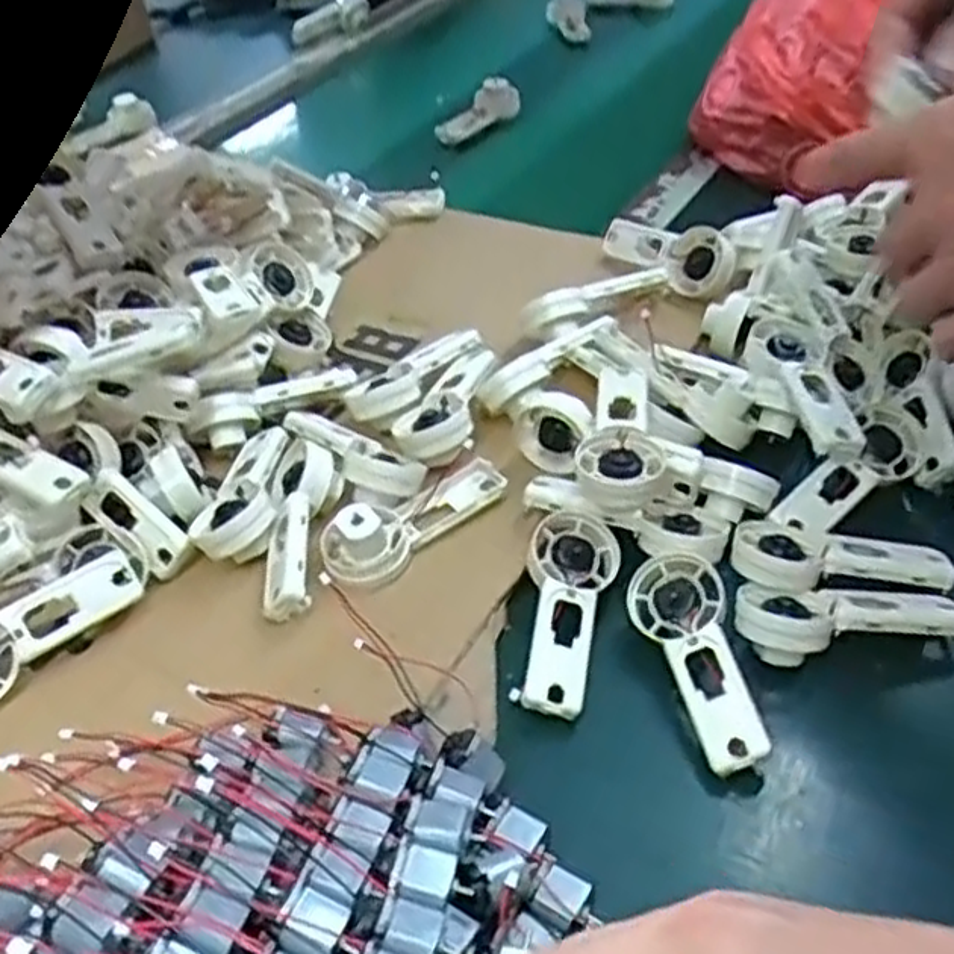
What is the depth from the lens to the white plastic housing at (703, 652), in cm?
39.6
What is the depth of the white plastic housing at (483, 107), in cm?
81.1
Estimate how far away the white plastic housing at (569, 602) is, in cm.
41.8
